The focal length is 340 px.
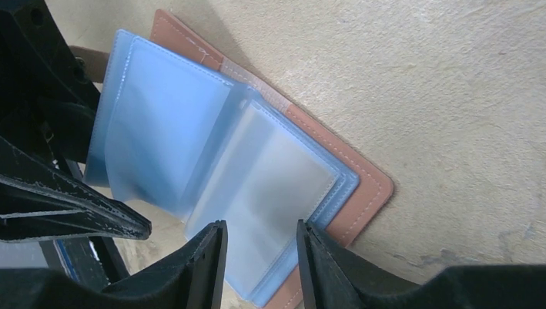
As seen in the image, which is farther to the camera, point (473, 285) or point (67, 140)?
point (67, 140)

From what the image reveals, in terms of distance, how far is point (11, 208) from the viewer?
0.523 feet

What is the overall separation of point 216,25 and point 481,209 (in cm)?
14.8

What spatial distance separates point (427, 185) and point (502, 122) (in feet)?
0.107

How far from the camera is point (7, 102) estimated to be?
0.166 meters

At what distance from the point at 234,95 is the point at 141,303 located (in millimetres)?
120

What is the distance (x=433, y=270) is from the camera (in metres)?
0.132

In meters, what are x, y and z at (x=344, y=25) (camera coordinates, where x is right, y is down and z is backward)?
(0.029, -0.053, -0.137)

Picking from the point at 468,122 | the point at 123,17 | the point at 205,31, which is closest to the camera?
the point at 468,122

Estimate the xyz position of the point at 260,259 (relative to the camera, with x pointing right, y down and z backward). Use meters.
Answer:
(-0.007, 0.055, -0.174)

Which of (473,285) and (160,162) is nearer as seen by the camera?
(473,285)

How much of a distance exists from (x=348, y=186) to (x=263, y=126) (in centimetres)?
4.8

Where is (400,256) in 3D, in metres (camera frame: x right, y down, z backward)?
(0.053, 0.042, -0.139)

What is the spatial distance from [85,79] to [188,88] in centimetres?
6.7

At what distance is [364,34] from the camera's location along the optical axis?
0.436 feet

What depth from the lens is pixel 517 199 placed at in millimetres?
112

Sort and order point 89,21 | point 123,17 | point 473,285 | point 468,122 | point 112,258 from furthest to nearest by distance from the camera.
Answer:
point 112,258 → point 89,21 → point 123,17 → point 468,122 → point 473,285

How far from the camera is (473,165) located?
0.118 meters

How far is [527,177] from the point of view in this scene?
11.0 centimetres

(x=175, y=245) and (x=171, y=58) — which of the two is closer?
(x=171, y=58)

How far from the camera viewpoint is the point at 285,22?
0.500 feet

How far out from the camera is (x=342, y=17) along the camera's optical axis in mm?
137
